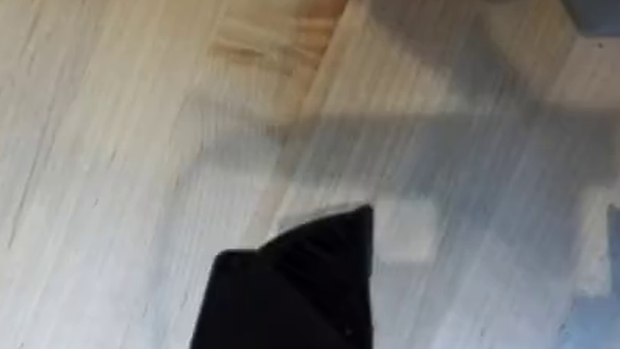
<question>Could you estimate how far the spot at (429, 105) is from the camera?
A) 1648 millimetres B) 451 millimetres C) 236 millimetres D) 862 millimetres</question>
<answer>C</answer>
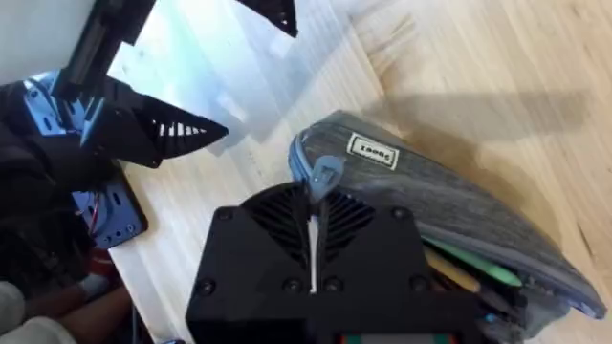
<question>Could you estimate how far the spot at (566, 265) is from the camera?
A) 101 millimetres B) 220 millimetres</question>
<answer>B</answer>
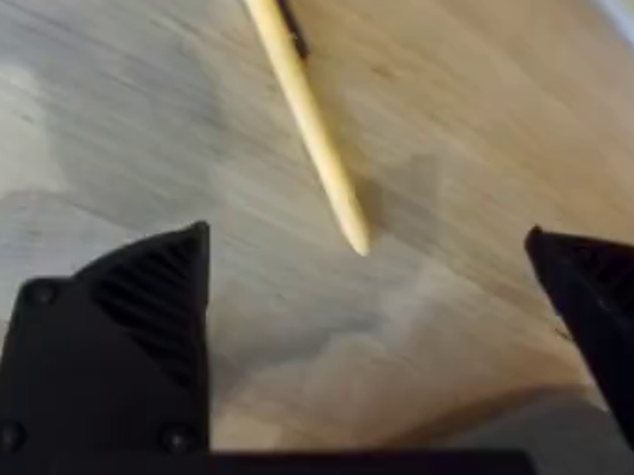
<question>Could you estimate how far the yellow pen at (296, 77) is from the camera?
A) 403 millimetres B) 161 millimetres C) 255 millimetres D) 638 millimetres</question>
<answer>C</answer>
